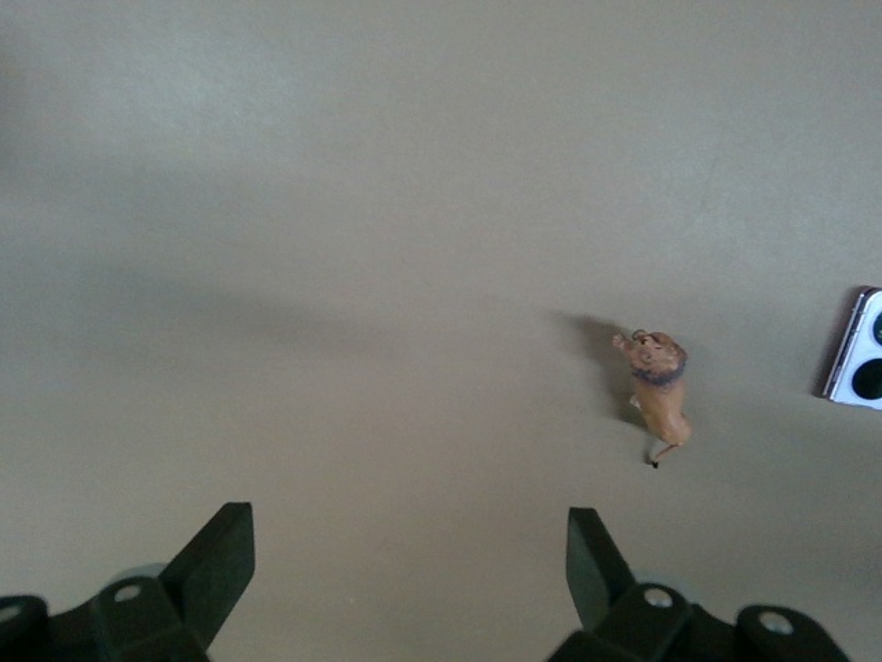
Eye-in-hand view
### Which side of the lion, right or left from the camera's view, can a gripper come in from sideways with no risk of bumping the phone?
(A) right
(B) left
(B)

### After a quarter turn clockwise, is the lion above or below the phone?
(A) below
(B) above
(B)

